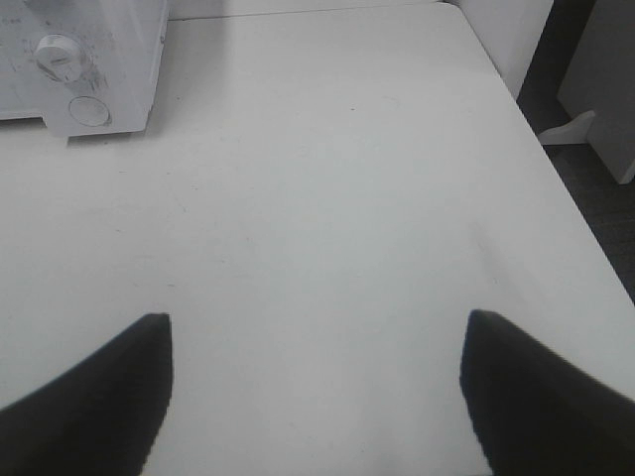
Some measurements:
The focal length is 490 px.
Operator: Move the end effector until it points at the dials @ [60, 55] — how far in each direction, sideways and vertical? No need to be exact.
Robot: 21 cm left and 5 cm up to line up with the dials @ [60, 55].
